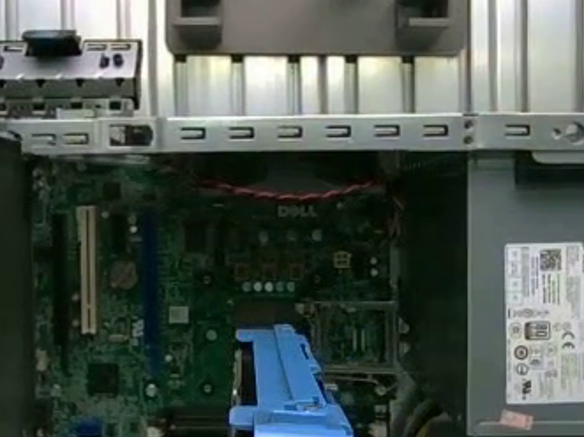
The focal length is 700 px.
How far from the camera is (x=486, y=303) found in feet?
1.11

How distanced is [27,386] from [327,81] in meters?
0.29

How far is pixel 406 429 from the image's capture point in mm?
478

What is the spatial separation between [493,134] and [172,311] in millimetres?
246

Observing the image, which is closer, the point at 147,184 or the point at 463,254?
the point at 463,254

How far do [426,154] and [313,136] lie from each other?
0.254 ft

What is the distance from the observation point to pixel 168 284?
1.536 feet

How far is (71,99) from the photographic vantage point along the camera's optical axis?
0.35m

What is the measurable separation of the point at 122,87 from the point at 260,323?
0.19m

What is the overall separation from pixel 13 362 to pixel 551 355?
290mm

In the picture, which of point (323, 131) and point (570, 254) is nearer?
point (323, 131)

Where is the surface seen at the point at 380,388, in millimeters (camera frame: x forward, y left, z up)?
(477, -59, -115)

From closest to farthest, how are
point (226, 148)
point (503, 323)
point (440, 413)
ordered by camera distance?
1. point (226, 148)
2. point (503, 323)
3. point (440, 413)

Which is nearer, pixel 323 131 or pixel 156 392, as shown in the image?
pixel 323 131

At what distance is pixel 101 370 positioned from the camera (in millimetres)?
464

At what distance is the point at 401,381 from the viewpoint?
490 millimetres

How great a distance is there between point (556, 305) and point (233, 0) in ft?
0.94

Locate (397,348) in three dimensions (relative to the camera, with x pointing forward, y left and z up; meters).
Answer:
(0.459, -0.068, -0.084)

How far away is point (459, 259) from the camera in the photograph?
352mm

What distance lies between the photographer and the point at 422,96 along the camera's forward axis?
0.50 metres

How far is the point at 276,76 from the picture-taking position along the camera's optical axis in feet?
1.60

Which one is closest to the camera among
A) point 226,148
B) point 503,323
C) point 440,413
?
point 226,148

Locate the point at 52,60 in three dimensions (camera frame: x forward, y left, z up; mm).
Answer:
(351, 124, 81)
